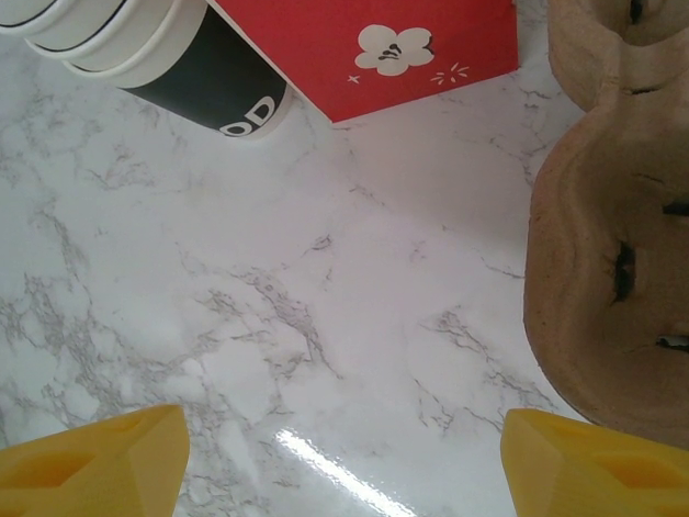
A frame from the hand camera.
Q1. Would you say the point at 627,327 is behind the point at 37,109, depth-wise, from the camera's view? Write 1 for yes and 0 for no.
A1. 0

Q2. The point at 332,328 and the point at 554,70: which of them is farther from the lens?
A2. the point at 332,328

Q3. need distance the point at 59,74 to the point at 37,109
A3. 3.9 cm

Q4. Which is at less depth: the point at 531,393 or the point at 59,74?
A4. the point at 531,393

